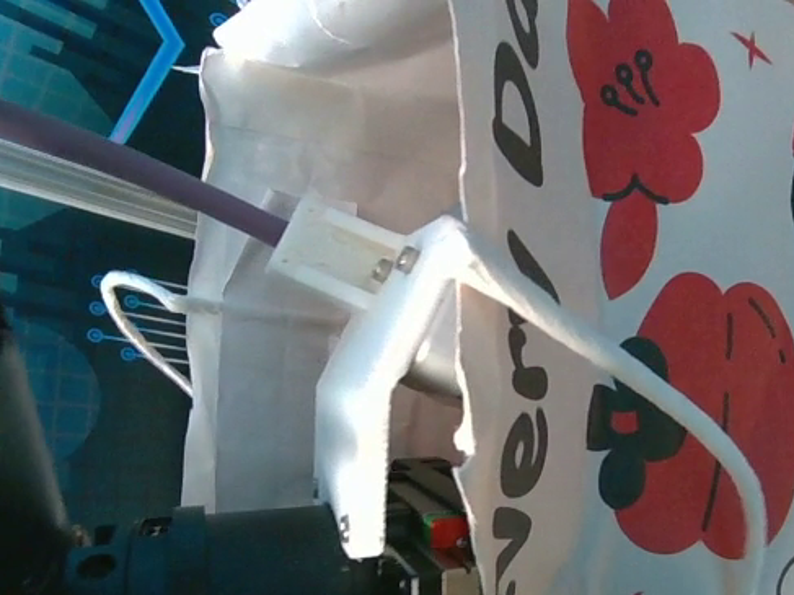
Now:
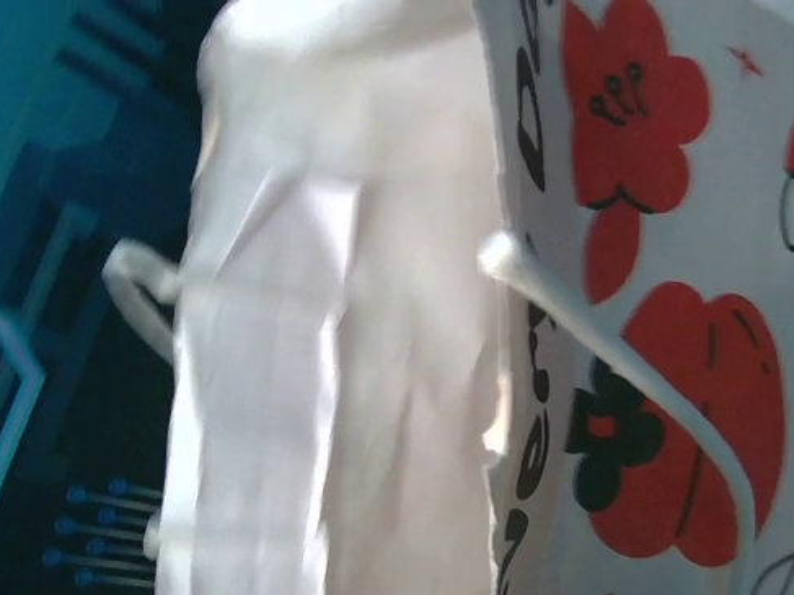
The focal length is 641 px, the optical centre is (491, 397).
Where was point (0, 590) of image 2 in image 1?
out of view
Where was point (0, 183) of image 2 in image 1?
out of view
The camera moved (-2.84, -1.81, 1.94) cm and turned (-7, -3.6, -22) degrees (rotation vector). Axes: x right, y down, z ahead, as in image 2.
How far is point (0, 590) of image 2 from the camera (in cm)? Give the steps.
Match in image 1: out of view, so can't triangulate
Estimated depth ≈ 68.8 cm
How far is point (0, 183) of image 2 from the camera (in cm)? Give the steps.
Match in image 1: out of view, so can't triangulate
Estimated depth ≈ 65.0 cm
